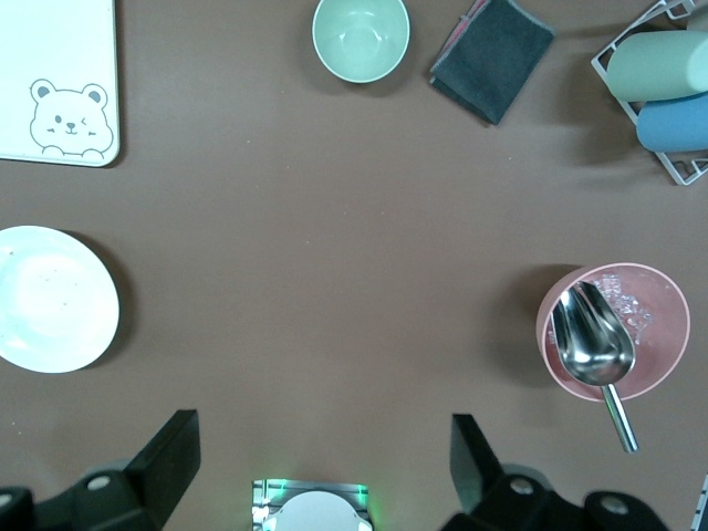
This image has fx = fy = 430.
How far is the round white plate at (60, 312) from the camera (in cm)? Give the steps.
Real size ≈ 21.7 cm
Edges: (59, 231), (59, 372)
Size in pixels = 372 - 231 = 141 px
Distance from the camera = focal length · real size / size in pixels = 430 · 21.7 / 141 = 66.2 cm
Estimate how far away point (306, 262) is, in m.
0.642
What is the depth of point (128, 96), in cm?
59.1
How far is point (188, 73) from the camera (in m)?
0.584
